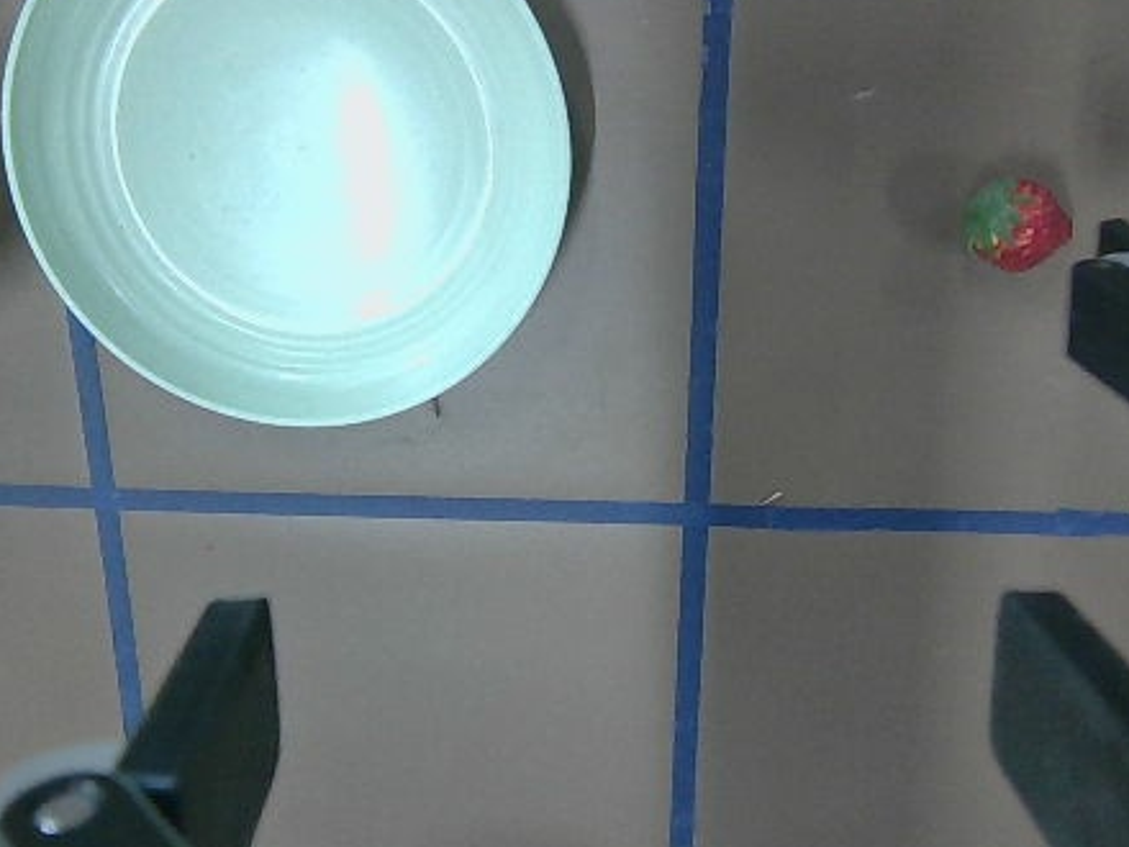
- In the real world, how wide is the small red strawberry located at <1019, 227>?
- My estimate is 3.0 centimetres.
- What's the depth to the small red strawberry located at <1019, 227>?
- Somewhere near 39.7 centimetres.
